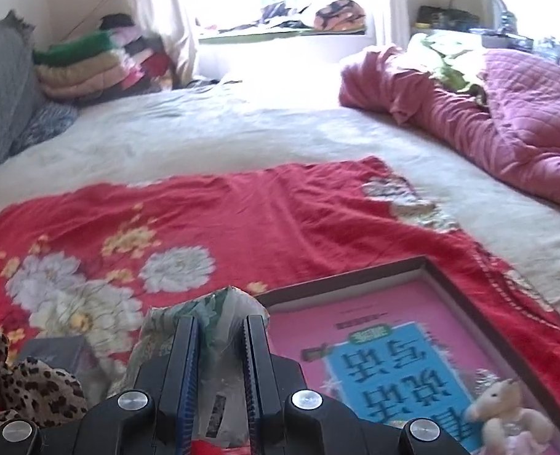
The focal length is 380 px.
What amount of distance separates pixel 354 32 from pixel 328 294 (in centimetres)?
305.1

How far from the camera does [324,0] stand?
2.812m

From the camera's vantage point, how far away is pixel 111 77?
67.25 inches

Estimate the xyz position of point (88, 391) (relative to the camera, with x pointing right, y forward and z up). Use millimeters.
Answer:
(-173, 298, -155)

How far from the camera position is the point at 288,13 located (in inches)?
123.25

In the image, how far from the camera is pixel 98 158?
956mm

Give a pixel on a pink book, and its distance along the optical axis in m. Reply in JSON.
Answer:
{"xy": [404, 349], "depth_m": 0.367}

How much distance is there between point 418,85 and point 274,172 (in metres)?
0.556

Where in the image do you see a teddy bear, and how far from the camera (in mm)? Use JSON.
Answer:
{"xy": [507, 422], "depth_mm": 246}

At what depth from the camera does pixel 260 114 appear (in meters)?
1.242

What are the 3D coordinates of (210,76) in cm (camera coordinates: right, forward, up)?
(-51.9, 277.7, 118.4)

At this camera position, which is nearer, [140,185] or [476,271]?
[476,271]

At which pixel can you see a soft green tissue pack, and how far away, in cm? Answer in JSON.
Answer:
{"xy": [212, 318], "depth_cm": 11.8}

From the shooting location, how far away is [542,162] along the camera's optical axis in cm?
63.7

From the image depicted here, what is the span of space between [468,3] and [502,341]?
3.577 metres

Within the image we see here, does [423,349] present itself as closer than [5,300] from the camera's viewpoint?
Yes

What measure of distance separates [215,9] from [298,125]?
2727 millimetres

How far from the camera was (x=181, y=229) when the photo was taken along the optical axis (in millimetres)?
606

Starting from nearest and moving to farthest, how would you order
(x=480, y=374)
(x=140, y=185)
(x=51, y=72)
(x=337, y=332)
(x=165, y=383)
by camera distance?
(x=165, y=383), (x=480, y=374), (x=337, y=332), (x=140, y=185), (x=51, y=72)

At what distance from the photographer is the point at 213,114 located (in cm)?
128.0
